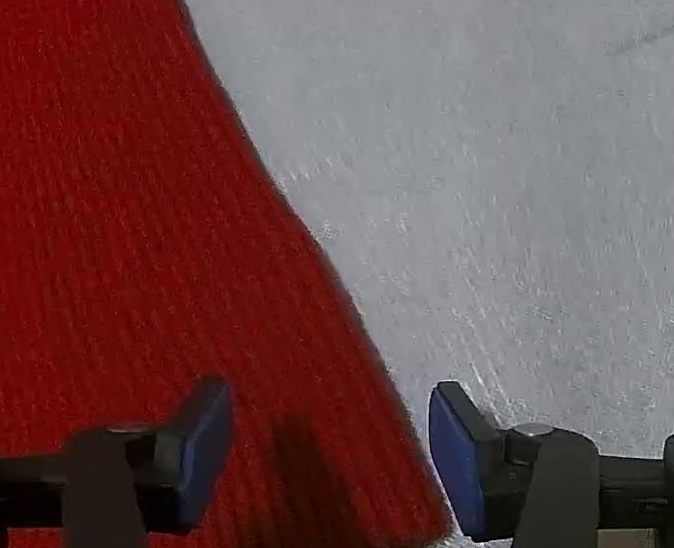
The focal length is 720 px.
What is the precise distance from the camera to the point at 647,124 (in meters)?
0.221

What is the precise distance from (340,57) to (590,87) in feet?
0.293

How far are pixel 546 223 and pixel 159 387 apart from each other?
125mm

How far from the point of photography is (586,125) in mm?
225

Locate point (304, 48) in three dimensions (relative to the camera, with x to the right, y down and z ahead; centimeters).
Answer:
(-1.2, -8.3, 25.9)

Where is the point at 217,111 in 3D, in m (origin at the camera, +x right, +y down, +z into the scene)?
(-0.043, -0.058, 0.252)

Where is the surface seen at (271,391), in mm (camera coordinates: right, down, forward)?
(-19, 33, 204)

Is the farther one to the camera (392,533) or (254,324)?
(254,324)

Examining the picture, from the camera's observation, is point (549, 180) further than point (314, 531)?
Yes

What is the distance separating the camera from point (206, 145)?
246mm

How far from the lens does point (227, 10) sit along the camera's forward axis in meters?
0.275

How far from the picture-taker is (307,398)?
0.203m

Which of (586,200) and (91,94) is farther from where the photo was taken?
(91,94)

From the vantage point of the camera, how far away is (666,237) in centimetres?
20.6

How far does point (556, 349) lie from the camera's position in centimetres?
20.0

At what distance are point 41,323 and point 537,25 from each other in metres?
0.200

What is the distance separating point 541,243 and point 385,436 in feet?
0.242

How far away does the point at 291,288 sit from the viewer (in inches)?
8.60

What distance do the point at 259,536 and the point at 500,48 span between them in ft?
0.583

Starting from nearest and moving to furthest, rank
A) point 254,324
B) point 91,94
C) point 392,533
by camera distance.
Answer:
point 392,533 < point 254,324 < point 91,94

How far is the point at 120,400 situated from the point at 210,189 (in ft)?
0.250

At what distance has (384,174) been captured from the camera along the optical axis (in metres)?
0.232

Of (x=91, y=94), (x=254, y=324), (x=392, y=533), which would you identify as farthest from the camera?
(x=91, y=94)
